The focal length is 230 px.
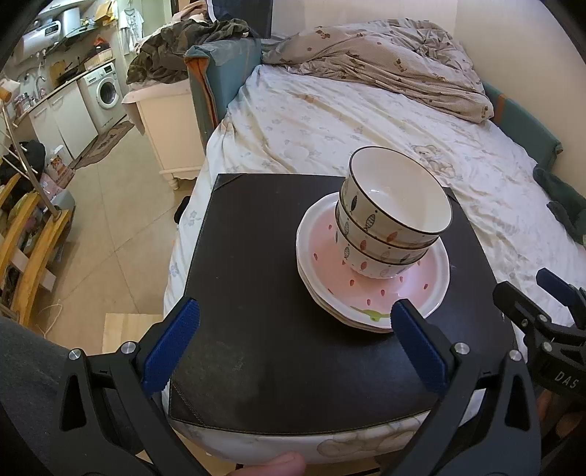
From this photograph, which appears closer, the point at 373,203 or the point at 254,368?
the point at 373,203

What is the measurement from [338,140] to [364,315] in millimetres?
417

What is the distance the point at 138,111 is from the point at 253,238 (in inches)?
32.99

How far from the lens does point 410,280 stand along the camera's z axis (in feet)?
0.83

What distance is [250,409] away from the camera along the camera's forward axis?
0.579 feet

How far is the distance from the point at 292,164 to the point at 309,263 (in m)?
0.24

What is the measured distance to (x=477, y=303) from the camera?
0.25 meters

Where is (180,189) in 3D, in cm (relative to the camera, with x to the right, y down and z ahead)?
(-58.5, -23.6, 103.4)

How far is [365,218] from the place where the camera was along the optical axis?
176 mm

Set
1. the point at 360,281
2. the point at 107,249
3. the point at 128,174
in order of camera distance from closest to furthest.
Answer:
the point at 360,281 → the point at 107,249 → the point at 128,174

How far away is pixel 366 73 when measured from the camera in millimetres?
828

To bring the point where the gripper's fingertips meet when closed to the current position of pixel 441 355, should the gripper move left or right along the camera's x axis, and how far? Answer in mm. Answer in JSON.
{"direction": "right", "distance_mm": 51}

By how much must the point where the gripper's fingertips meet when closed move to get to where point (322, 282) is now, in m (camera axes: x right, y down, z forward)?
(0.029, 0.014, 0.101)

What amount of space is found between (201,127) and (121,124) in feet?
7.67

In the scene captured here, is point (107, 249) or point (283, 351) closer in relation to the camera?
point (283, 351)

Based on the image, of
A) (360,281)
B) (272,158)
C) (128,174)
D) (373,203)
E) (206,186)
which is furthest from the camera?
(128,174)

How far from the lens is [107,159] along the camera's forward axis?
1.31 m

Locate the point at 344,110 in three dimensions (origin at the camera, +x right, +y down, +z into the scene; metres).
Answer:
(0.147, -0.372, 0.585)

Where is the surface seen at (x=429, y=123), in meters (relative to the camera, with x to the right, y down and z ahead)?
(0.452, -0.375, 0.588)

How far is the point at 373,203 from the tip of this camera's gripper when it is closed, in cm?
9.1

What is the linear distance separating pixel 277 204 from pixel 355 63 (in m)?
0.97

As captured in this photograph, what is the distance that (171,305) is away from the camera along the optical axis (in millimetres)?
245

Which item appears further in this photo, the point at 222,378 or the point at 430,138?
the point at 430,138

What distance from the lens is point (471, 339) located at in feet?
0.70

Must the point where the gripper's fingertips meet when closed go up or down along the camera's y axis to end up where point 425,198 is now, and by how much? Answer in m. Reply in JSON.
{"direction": "up", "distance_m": 0.073}

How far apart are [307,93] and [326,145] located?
365 mm

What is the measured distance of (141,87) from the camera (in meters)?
0.57
